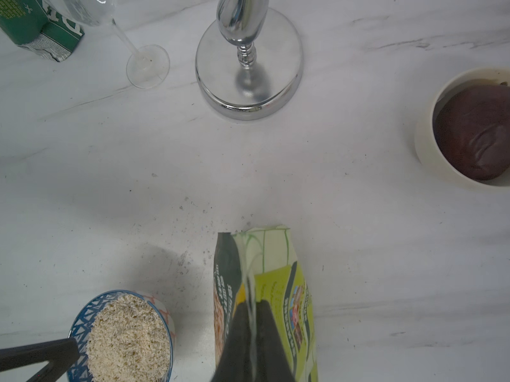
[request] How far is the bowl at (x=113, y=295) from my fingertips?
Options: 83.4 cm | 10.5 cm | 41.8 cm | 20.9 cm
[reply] 20.9 cm
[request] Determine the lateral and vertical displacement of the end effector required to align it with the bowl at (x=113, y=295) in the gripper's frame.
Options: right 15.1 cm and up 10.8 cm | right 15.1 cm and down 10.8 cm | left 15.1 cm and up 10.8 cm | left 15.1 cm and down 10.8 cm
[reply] left 15.1 cm and down 10.8 cm
